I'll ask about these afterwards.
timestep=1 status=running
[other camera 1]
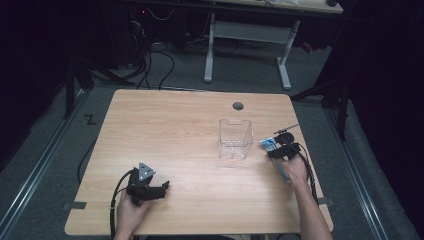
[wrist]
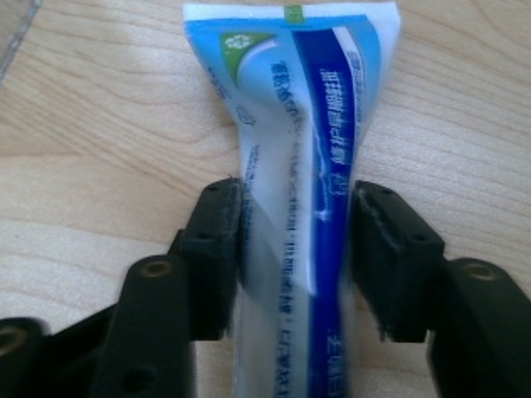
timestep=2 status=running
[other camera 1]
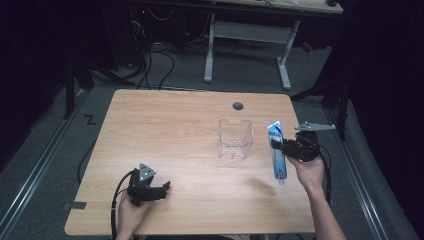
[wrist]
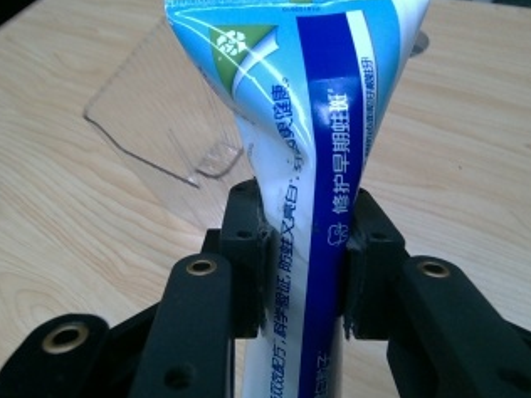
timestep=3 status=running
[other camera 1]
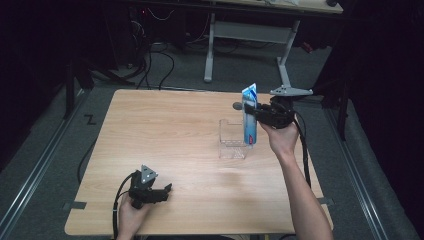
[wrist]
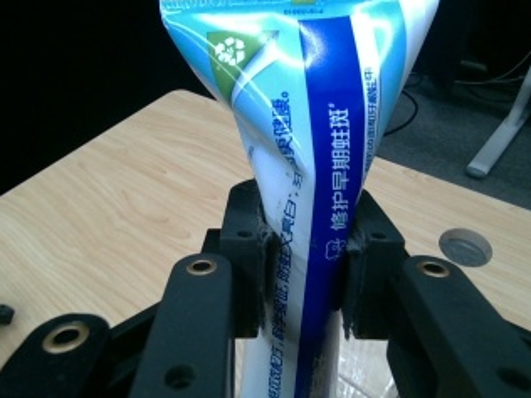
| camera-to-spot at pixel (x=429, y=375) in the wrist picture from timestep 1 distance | 4.2 in |
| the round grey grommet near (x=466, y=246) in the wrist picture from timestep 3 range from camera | 14.9 in |
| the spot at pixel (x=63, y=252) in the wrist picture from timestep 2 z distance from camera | 11.5 in |
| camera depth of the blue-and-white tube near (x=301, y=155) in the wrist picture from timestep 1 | 3.0 in |
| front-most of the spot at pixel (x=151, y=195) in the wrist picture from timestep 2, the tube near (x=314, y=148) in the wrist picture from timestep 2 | The tube near (x=314, y=148) in the wrist picture from timestep 2 |
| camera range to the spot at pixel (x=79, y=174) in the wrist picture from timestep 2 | 13.3 in |
